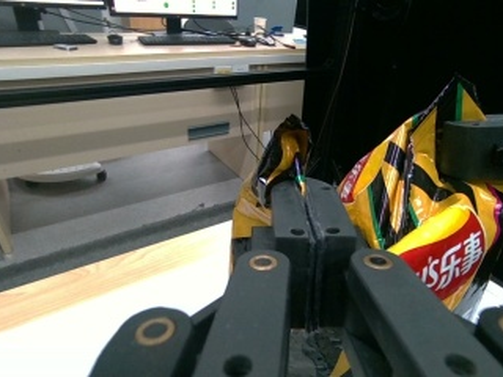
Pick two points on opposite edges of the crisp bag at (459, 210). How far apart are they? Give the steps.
Physical size ~ 5.8 cm
Endpoints: (392, 133), (496, 253)
Apparent size = sqrt((496 - 392)**2 + (253 - 133)**2) = 159 px
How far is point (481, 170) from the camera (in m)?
0.118
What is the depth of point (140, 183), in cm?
186.6
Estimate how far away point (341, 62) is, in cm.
136.5
